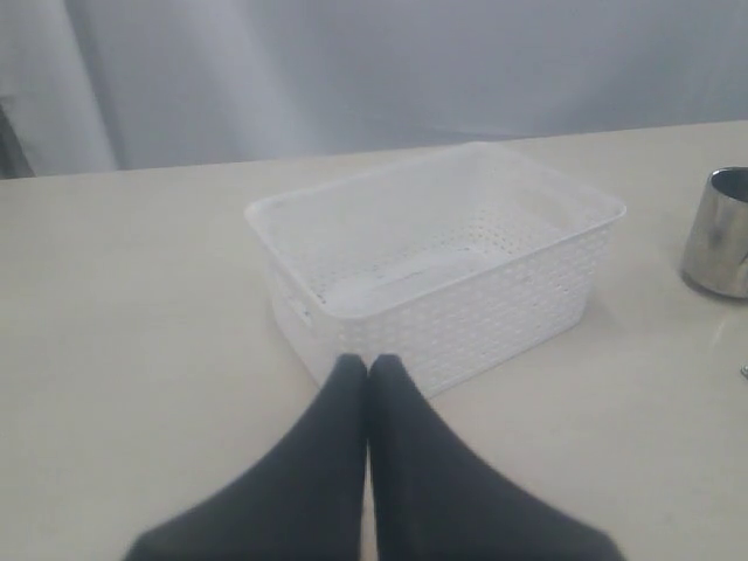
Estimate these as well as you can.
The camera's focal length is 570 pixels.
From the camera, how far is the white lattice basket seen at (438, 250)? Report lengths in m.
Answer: The camera is 0.521 m from the white lattice basket seen at (438, 250).
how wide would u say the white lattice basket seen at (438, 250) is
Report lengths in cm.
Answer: Close to 24.2 cm.
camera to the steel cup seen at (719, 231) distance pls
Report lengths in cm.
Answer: Maybe 43.3 cm.
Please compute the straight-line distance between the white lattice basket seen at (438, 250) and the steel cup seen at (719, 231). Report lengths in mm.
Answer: About 217 mm.
